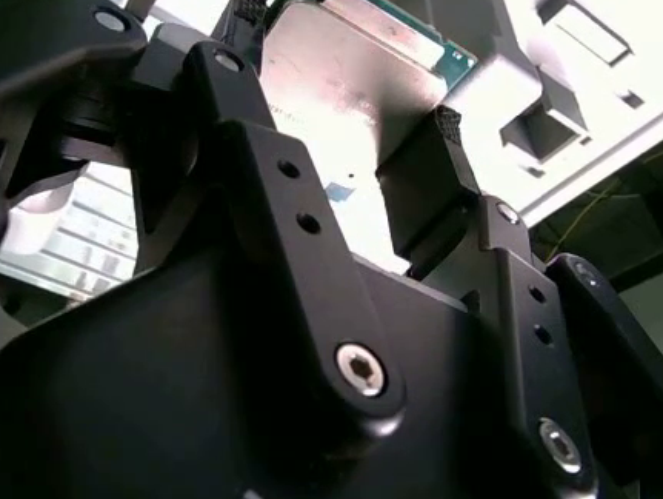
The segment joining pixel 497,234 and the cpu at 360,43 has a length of 0.056 m.
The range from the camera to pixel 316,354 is 0.068 m.
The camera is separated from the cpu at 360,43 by 0.143 m.
